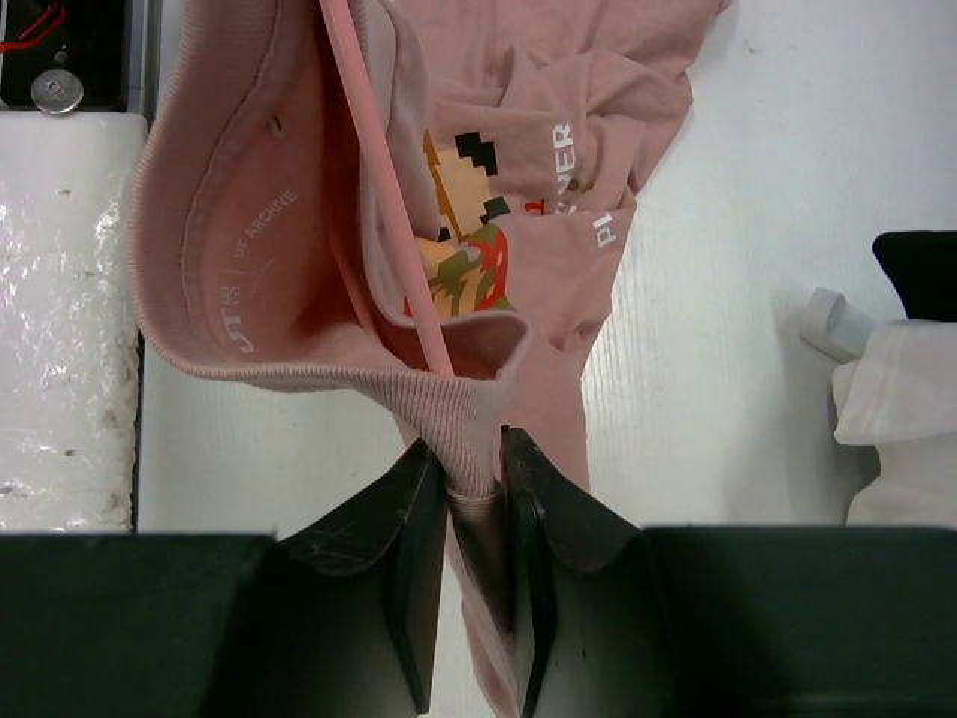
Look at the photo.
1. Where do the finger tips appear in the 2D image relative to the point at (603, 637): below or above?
above
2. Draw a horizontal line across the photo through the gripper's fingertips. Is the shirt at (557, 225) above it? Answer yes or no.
yes
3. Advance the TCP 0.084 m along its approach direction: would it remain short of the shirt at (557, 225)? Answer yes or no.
yes
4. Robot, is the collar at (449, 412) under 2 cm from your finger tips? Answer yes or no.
no
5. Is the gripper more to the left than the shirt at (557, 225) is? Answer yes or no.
yes
